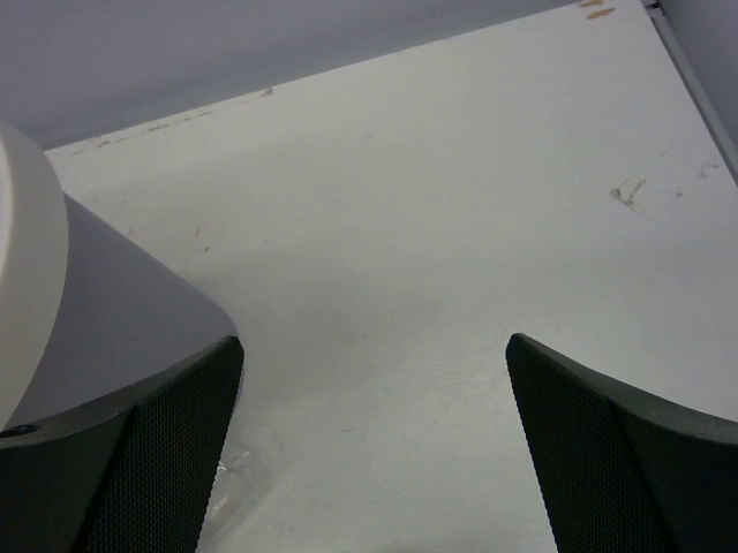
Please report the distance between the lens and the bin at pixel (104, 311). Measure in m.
~0.256 m
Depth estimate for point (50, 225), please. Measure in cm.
~20.9 cm
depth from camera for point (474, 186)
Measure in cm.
~46.9 cm
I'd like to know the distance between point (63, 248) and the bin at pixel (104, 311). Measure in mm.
~54 mm
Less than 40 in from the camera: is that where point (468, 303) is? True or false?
True
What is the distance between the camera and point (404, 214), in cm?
~47.4 cm
